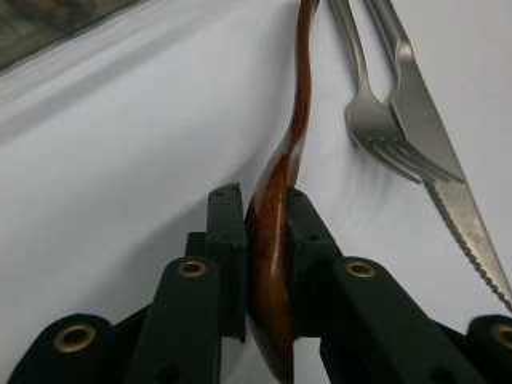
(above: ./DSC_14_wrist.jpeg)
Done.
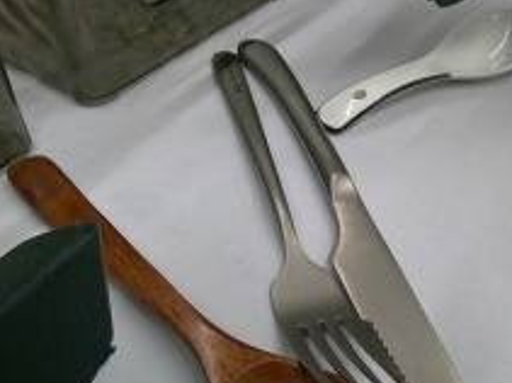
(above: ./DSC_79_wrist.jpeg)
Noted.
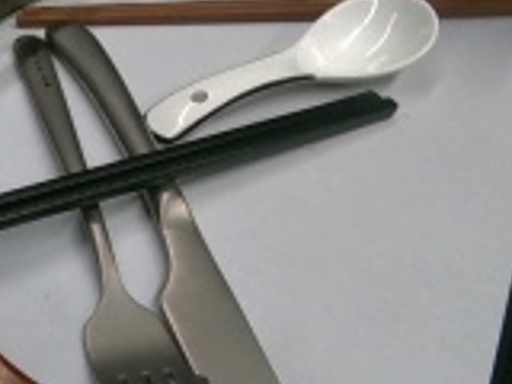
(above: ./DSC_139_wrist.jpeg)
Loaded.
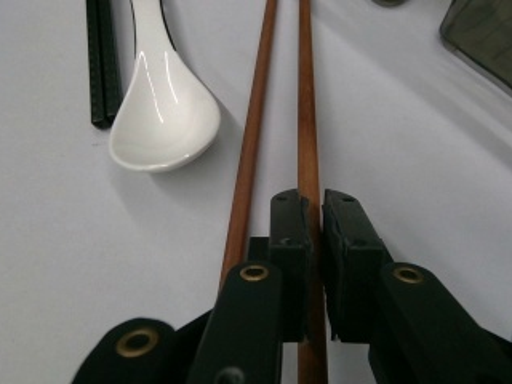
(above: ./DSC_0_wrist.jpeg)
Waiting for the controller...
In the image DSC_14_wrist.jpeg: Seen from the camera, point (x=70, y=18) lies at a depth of 14.4 cm.
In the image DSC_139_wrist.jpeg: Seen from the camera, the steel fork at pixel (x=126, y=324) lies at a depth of 17.7 cm.
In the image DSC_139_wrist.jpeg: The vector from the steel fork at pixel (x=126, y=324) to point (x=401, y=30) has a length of 18.2 cm.
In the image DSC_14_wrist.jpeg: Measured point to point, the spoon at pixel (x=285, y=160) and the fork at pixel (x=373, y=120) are 7.5 cm apart.
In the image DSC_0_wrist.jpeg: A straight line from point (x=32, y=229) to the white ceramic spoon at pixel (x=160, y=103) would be 6.9 cm long.
